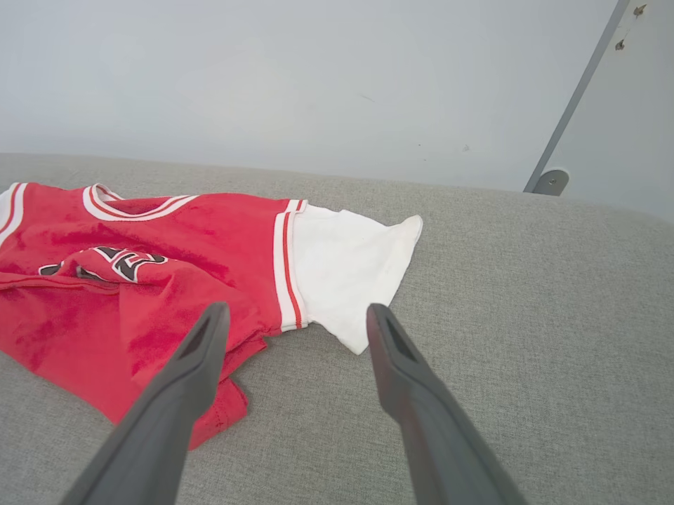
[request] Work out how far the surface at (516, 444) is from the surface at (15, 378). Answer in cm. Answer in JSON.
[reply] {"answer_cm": 33.2}
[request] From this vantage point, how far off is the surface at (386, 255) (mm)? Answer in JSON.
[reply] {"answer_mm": 289}
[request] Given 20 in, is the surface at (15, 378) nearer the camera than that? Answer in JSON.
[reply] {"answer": true}
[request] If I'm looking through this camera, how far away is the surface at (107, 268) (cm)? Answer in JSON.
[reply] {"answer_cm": 20.8}
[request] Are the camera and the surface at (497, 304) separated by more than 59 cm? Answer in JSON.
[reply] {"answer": false}
